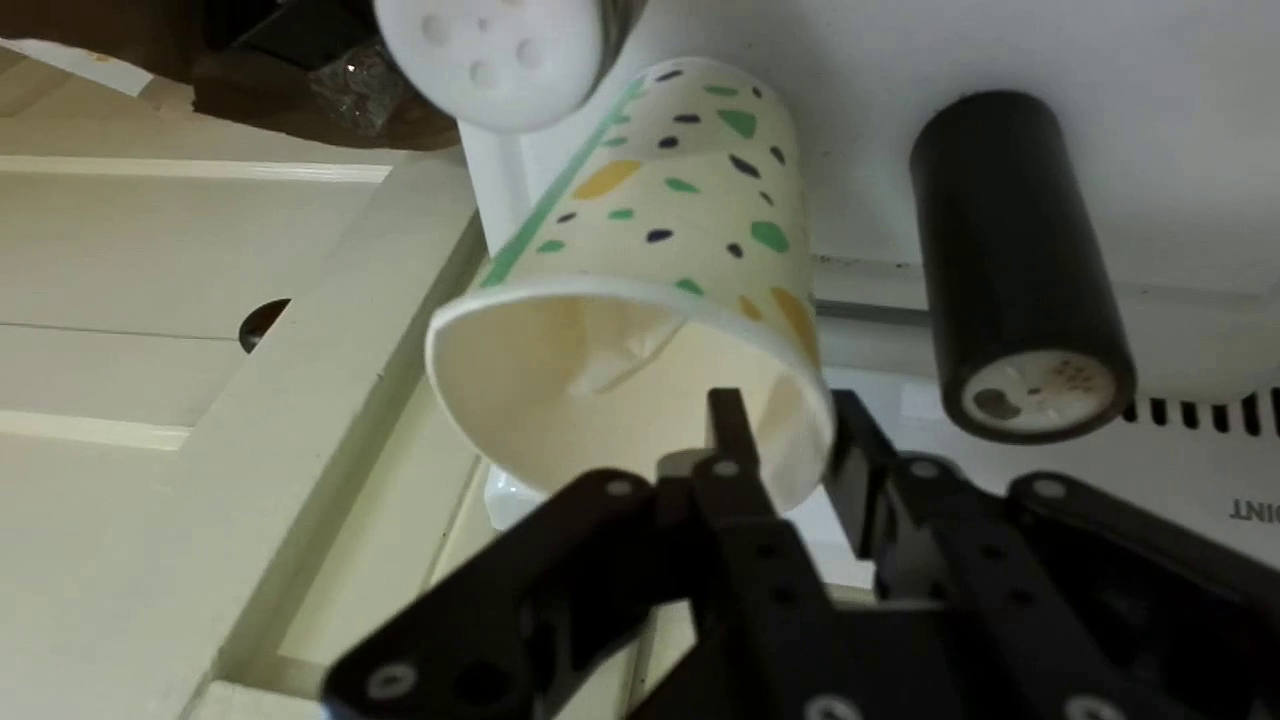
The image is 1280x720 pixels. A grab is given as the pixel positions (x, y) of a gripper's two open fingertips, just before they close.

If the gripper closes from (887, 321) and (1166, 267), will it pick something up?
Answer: Yes

